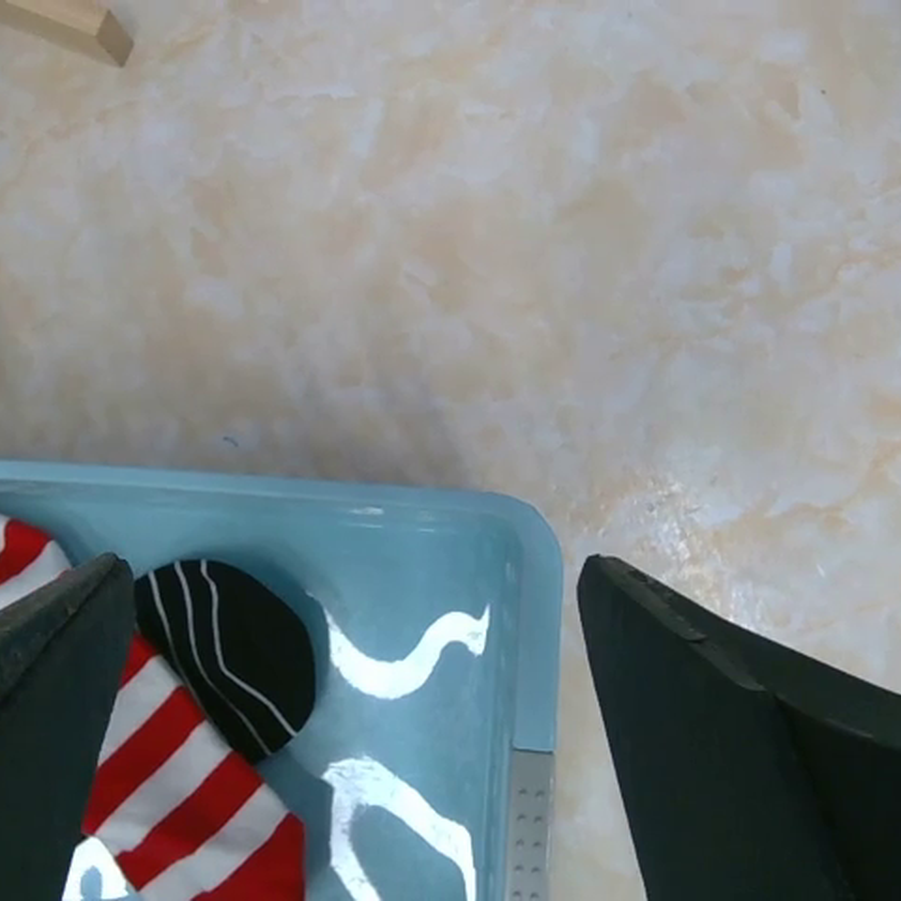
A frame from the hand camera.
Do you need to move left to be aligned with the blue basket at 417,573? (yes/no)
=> no
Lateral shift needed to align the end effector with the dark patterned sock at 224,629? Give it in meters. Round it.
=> left 0.05 meters
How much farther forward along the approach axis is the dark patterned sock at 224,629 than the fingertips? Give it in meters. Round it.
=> 0.06 meters
